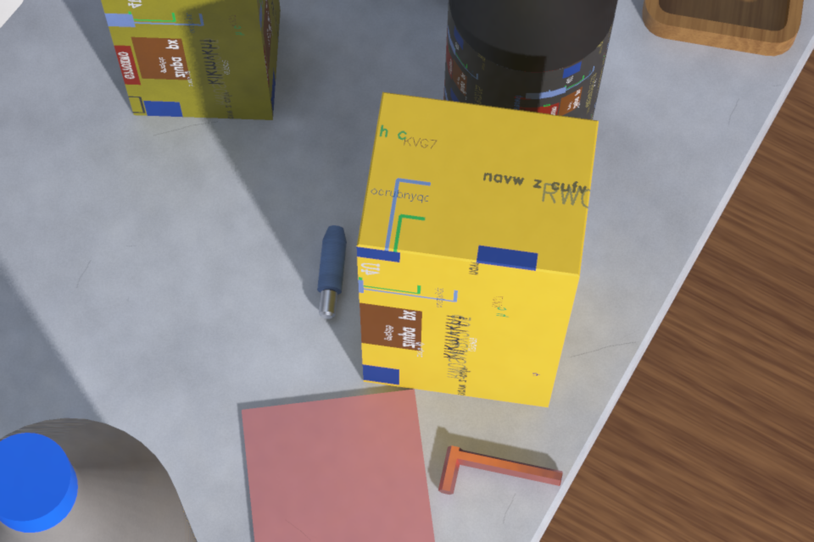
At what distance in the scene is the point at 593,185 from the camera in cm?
102.9

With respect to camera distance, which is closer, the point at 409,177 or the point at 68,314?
the point at 409,177

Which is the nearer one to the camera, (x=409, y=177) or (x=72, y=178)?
(x=409, y=177)

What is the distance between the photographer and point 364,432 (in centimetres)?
97.8

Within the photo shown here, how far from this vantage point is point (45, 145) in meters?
1.036

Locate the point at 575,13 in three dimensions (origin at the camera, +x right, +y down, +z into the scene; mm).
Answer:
(72, -110, 848)

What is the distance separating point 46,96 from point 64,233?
0.079 m

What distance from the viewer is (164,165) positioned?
3.386 feet

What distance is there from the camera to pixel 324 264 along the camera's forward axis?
1000 mm

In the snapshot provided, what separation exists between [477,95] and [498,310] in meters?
0.116

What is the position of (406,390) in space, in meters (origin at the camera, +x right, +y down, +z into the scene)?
(0.000, 0.060, 0.986)

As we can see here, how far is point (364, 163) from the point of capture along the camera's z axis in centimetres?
103.3

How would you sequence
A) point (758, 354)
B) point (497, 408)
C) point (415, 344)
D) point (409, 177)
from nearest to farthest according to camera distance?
point (409, 177)
point (415, 344)
point (497, 408)
point (758, 354)

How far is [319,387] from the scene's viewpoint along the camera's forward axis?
3.244 feet

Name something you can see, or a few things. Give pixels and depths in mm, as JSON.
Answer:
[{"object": "hex key", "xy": [491, 465], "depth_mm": 968}, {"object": "plug", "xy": [331, 269], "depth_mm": 998}]

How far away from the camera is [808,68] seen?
6.601 feet

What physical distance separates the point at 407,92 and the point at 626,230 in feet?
0.450

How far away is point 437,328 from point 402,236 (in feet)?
0.293
